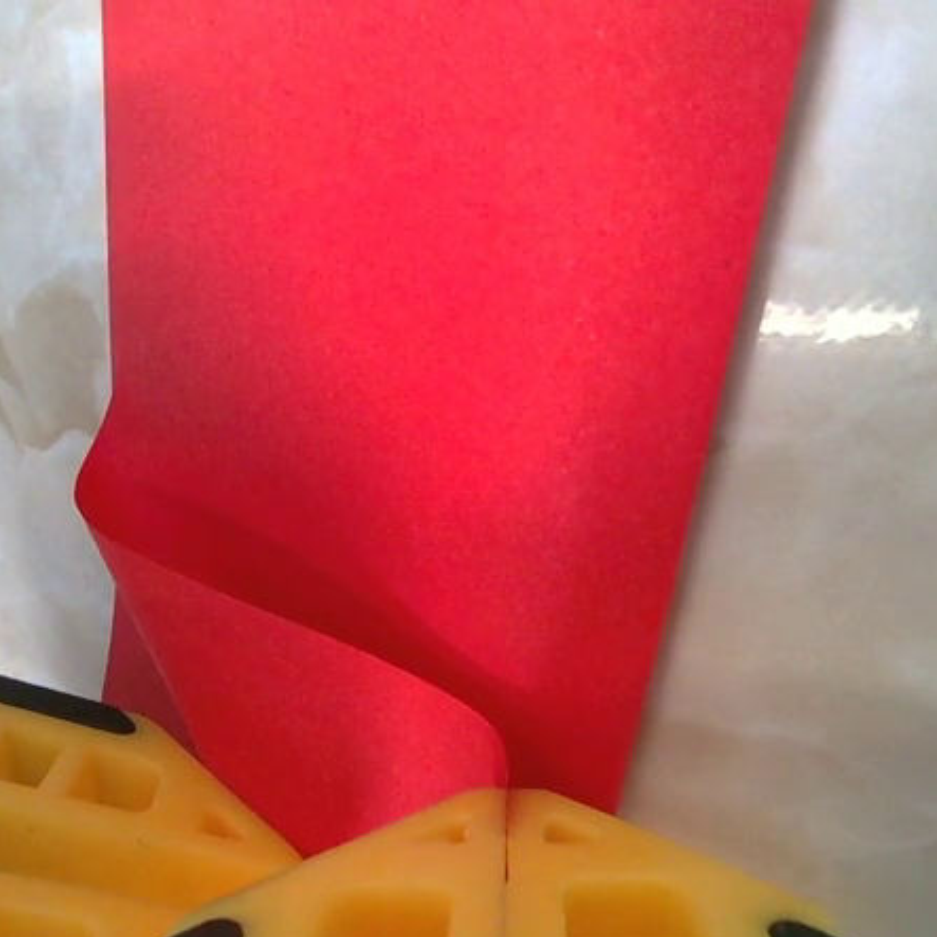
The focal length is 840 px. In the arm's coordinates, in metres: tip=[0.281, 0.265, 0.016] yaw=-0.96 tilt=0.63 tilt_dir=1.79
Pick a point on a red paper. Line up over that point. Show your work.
Red paper: at (432, 242)
Where the gripper would land: (543, 802)
Error right in the picture ≈ -0.010 m
Error up in the picture ≈ 0.063 m
Picture right, in the arm's axes = (cos(yaw), sin(yaw)) = (cos(-0.96), sin(-0.96)) = (0.574, -0.819)
Picture up, in the arm's axes = (-sin(yaw), cos(yaw)) = (0.819, 0.574)
Move = error right × picture right + error up × picture up = -0.010 × (0.574, -0.819) + 0.063 × (0.819, 0.574) = (0.046, 0.044) m
Goal = tip + move = (0.281, 0.265) + (0.046, 0.044) = (0.327, 0.309) m
Length of the move = √(0.046² + 0.044²) = 0.064 m
Lined up already (within 0.02 m)? 0.064 ≥ 0.02, so no
